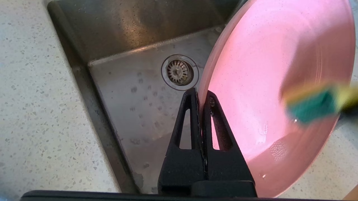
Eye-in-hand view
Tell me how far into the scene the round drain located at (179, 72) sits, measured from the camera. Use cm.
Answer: The range from the camera to the round drain located at (179, 72) is 54.4 centimeters.
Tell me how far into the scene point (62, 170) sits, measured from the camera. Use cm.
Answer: The range from the camera to point (62, 170) is 23.6 centimeters.
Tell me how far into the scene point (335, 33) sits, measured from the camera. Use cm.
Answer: The range from the camera to point (335, 33) is 19.0 centimeters.
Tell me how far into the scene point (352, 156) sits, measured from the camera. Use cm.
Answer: The range from the camera to point (352, 156) is 37.1 centimeters.
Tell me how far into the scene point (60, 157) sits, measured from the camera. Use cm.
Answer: The range from the camera to point (60, 157) is 23.9 centimeters.
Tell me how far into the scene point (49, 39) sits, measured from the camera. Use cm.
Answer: The range from the camera to point (49, 39) is 27.6 centimeters.
